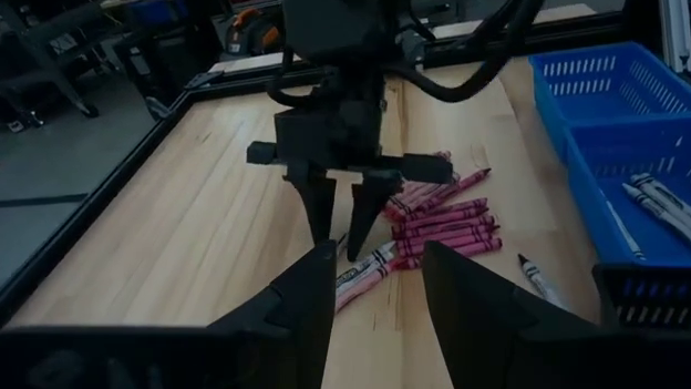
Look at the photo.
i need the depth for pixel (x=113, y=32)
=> approximately 11.4 feet
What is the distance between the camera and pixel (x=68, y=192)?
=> approximately 7.2 feet
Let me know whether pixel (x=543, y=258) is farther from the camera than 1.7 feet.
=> no
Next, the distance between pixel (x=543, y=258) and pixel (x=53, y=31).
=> approximately 12.8 feet
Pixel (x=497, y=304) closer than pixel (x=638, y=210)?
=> yes
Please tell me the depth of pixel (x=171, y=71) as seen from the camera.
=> approximately 8.6 feet
